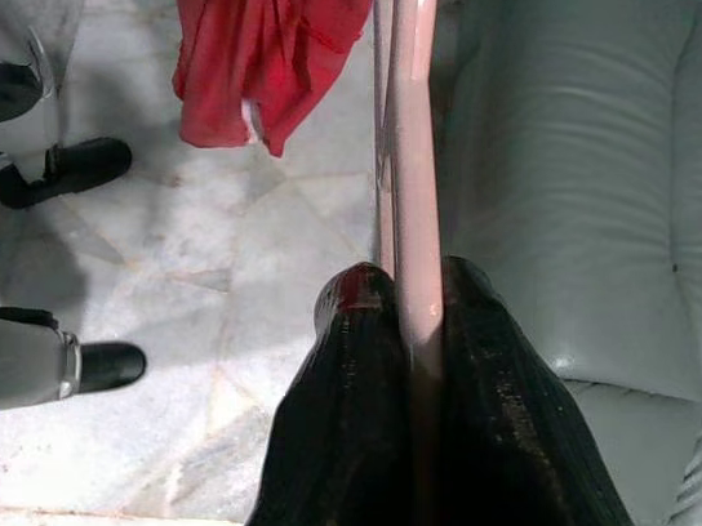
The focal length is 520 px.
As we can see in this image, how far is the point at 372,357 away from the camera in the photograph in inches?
2.56

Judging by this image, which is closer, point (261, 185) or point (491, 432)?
point (491, 432)

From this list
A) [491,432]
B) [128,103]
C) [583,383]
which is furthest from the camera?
[128,103]

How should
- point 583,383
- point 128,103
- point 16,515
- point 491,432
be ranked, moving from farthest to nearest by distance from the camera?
point 128,103 > point 16,515 > point 583,383 > point 491,432

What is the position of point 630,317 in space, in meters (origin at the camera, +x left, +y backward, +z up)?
(-0.291, -0.530, -0.057)

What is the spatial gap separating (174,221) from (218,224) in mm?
65

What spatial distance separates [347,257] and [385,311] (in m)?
0.787

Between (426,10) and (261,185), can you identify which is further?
(261,185)

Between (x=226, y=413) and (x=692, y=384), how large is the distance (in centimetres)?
60.1

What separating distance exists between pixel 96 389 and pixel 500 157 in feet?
1.991

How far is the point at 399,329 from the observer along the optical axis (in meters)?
0.072

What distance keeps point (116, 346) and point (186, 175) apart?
27.3cm

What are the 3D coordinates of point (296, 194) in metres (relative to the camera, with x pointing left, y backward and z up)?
(0.089, -0.858, 0.114)

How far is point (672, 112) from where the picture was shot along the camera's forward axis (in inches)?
24.06

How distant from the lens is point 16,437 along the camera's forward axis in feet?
2.315

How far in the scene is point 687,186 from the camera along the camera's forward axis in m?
0.596

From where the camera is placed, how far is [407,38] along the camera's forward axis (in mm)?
74

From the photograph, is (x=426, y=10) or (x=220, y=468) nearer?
(x=426, y=10)

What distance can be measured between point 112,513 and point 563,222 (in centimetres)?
68.6

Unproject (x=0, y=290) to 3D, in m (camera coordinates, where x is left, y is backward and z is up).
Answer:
(0.479, -0.726, -0.038)

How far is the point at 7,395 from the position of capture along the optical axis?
381 mm

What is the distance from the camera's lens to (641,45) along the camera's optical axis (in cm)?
60.0

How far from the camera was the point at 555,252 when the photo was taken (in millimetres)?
526
